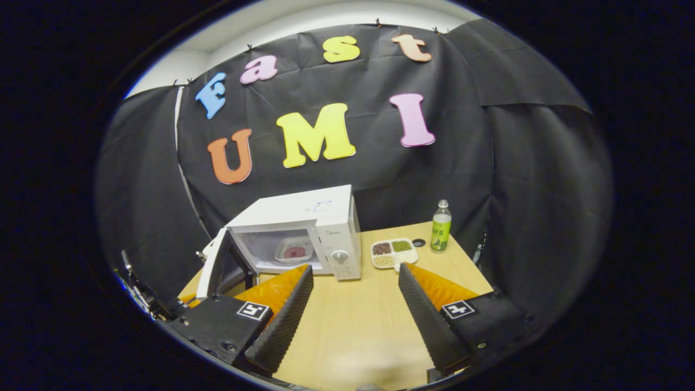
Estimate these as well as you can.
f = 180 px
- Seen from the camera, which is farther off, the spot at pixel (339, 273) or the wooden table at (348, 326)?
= spot at pixel (339, 273)
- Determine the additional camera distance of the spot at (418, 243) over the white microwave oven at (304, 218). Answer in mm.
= 174
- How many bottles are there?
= There is one bottle.
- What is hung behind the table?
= Black fabric with colourful letters on it hangs behind the table.
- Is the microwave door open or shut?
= The microwave door is open.
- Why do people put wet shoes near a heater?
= The warmth helps the shoes dry faster.
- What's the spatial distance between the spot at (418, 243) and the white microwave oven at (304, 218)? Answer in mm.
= 457
